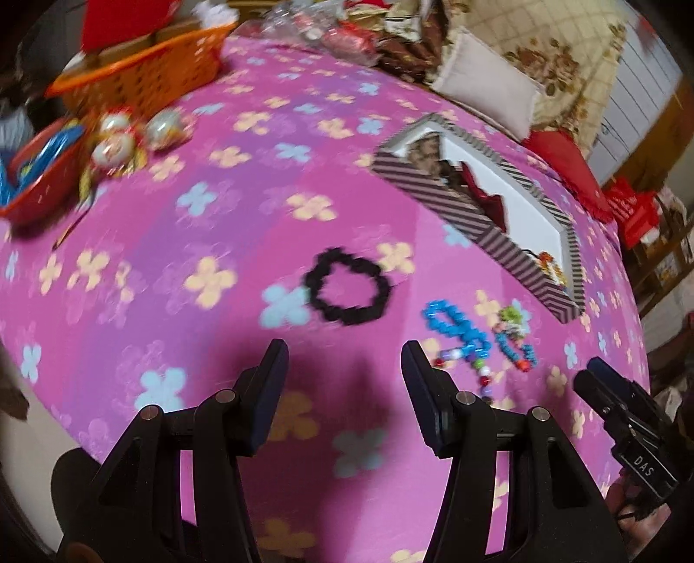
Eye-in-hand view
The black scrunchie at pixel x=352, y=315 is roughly 7 centimetres across.
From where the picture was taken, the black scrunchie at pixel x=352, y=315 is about 20 centimetres away.
